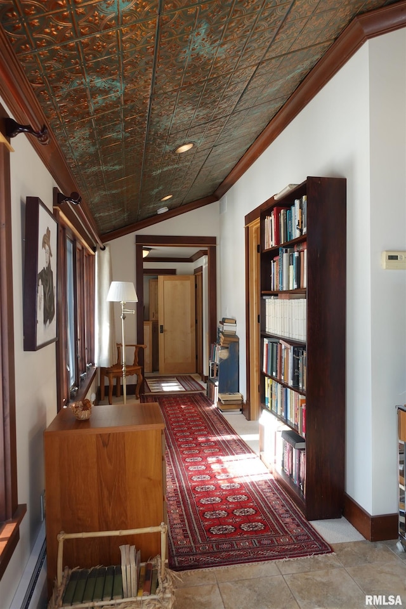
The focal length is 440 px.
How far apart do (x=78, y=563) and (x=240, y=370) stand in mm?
3540

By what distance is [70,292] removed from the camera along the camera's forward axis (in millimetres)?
4047

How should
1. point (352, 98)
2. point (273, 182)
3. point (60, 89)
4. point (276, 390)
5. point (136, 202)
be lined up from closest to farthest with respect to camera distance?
point (60, 89) < point (352, 98) < point (276, 390) < point (273, 182) < point (136, 202)

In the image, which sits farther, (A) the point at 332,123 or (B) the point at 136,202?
(B) the point at 136,202

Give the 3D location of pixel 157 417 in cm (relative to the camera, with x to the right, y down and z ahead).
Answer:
(-23, 57, 223)

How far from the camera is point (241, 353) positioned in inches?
210

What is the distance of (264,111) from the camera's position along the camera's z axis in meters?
3.54

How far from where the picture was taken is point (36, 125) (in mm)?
2061

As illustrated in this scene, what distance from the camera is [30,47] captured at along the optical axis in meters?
1.61

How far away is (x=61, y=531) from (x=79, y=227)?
9.18ft

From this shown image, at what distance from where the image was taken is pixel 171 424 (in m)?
4.85

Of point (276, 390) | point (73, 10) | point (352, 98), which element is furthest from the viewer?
point (276, 390)

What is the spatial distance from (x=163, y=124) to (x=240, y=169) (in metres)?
2.21

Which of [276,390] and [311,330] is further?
[276,390]

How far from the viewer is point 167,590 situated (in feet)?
6.04

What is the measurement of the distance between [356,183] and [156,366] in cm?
735

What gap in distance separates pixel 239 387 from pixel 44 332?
3.54 m

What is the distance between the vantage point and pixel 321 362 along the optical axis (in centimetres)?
268

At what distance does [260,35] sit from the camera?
227 cm

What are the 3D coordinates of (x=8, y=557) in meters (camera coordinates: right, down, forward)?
(-0.69, 0.90, 1.56)

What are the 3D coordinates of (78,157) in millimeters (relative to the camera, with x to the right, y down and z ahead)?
(-836, -984, 2945)

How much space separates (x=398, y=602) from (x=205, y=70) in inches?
110

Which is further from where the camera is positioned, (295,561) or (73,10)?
(295,561)
